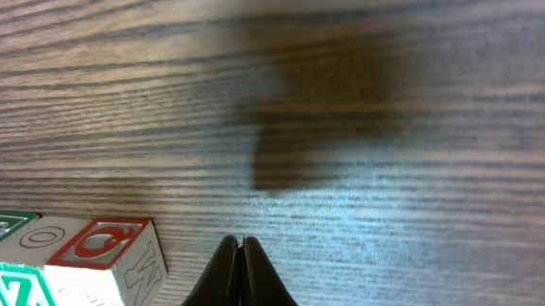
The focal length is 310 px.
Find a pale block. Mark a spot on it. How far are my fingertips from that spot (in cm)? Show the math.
Where the fingertips would meet: at (238, 253), depth ≈ 9.5 cm
Pale block: at (106, 271), depth ≈ 10.4 cm
Ahead = object depth − fingertip depth = 10.4 − 9.5 = 0.9 cm
Right of the fingertips ≈ -4.4 cm
Down from the fingertips ≈ 0.9 cm
Straight-line distance = √(ahead² + right² + down²) = √(0.9² + (-4.4)² + 0.9²) = 4.6 cm
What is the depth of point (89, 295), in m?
0.110
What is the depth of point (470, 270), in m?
0.102
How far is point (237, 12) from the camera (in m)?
0.091
